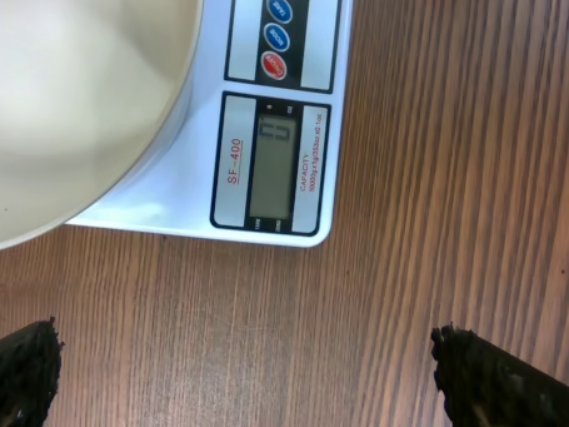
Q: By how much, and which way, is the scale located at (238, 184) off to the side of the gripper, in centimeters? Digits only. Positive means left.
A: 1
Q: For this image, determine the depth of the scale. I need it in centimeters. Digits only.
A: 20
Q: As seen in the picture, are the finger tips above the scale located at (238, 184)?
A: No.
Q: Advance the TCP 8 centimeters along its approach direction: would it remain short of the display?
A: Yes.
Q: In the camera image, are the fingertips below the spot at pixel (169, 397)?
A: No.
